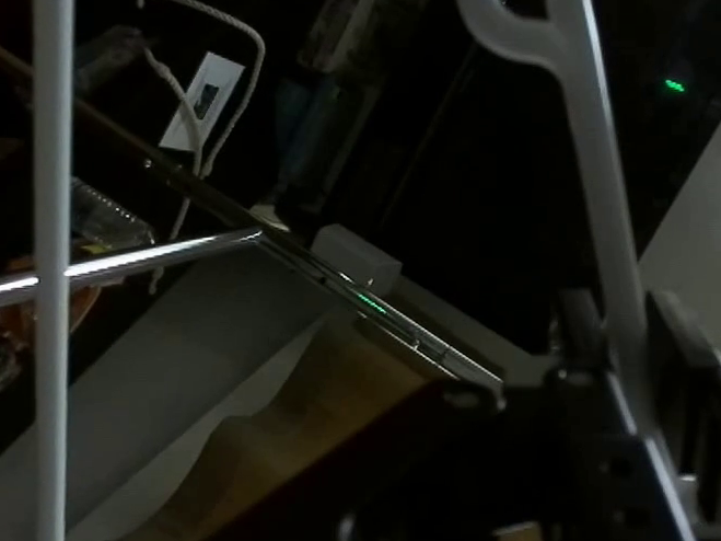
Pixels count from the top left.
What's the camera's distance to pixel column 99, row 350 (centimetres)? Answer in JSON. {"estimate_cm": 162.2}
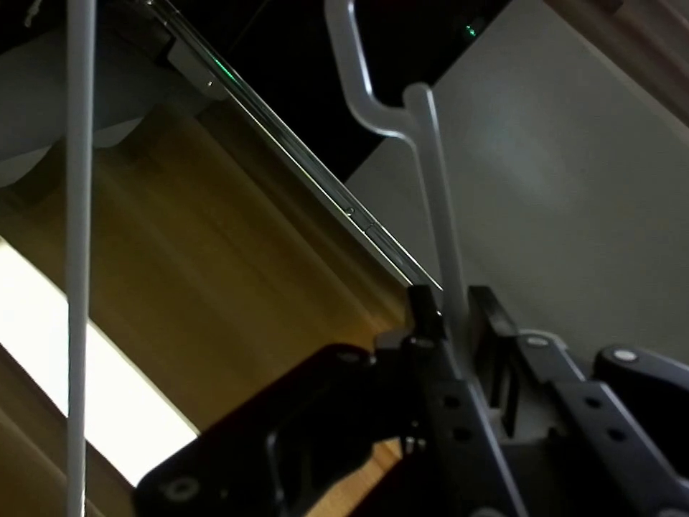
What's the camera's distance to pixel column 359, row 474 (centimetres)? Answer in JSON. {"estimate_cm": 138.8}
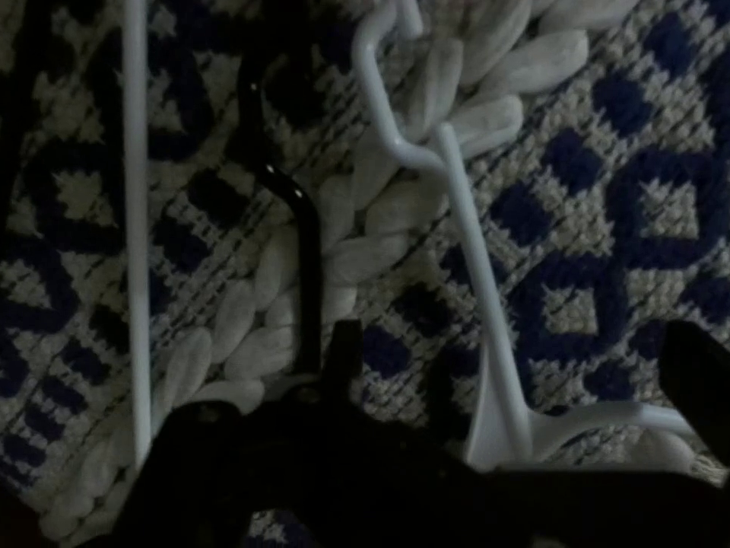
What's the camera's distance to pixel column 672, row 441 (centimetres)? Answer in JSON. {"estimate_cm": 18.7}
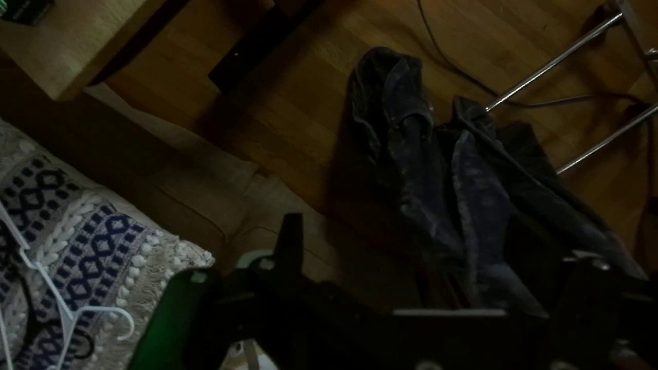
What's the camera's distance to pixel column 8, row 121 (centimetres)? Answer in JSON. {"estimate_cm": 63.4}
